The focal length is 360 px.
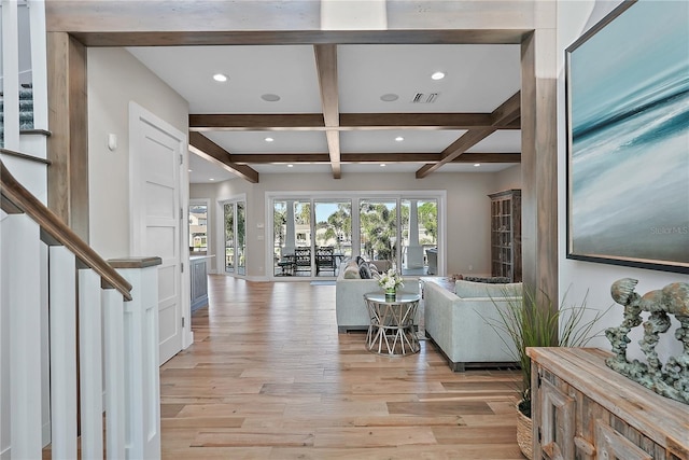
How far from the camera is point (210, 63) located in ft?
9.86

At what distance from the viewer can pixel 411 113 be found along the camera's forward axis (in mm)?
4418

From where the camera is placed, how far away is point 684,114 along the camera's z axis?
129cm

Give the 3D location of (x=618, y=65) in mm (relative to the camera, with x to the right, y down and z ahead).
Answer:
(1194, -718, 1579)

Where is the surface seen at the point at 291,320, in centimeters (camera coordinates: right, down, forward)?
(-72, 123, 492)

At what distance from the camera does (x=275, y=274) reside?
8953 mm

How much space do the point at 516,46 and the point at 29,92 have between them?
332 centimetres

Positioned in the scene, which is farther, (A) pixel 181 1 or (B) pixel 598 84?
(A) pixel 181 1

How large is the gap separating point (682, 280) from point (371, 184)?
7656mm

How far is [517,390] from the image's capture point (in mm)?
2766

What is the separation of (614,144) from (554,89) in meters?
0.68

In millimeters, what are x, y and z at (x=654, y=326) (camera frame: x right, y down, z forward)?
(1072, 336, 1255)

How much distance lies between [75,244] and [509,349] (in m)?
3.18

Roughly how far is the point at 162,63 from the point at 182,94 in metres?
0.71

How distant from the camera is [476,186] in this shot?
899 centimetres

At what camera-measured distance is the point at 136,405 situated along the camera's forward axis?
1.61 metres

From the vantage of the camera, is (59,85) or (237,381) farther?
(237,381)

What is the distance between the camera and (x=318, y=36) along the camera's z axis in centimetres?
222

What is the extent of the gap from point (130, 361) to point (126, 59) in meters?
2.39

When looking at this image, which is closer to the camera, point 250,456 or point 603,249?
point 603,249

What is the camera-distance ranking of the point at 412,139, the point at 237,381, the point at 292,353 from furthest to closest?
the point at 412,139
the point at 292,353
the point at 237,381

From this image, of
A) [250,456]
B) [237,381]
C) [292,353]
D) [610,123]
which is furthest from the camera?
[292,353]

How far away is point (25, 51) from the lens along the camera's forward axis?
2.38 metres
